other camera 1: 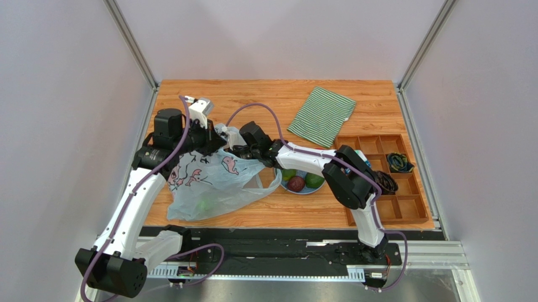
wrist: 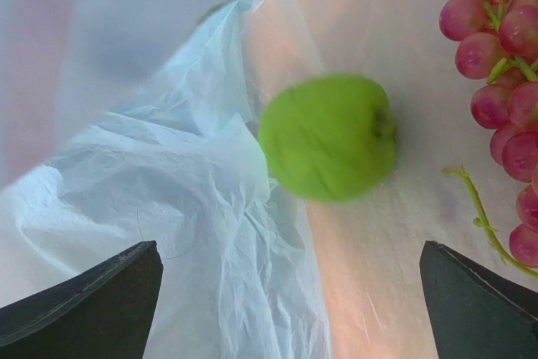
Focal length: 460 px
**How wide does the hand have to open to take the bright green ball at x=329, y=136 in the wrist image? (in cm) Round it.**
approx. 7 cm

